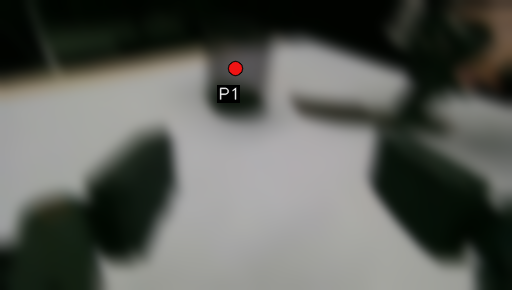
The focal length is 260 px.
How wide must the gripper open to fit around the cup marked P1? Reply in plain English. Just about 2.9 inches.
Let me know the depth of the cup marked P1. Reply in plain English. Depth: 12.3 inches.
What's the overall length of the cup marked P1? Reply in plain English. Probably 4.9 inches.
